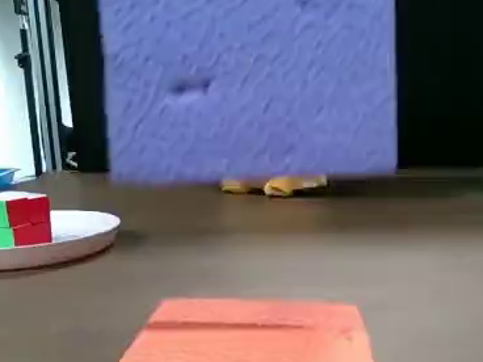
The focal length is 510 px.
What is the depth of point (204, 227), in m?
0.591
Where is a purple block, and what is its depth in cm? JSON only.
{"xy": [251, 36], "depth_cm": 15.8}
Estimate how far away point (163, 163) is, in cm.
16.0
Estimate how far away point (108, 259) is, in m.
0.455
